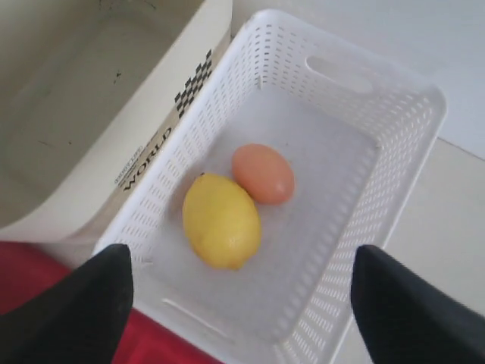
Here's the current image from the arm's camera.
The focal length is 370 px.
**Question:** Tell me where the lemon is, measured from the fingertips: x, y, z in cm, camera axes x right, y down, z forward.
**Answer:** -1.5, 0.0, 13.6

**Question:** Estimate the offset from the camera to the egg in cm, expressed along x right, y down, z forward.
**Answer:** 1.6, 0.3, 28.1

